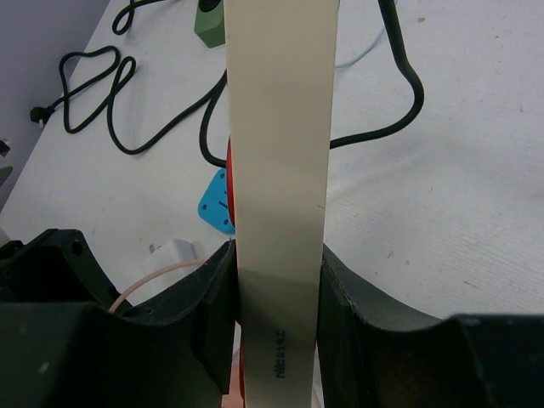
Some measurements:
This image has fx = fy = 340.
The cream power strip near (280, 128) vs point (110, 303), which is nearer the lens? cream power strip near (280, 128)
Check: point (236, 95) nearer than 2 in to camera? no
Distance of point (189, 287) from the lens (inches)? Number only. 3.7
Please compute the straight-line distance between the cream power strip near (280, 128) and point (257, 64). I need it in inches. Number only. 0.7
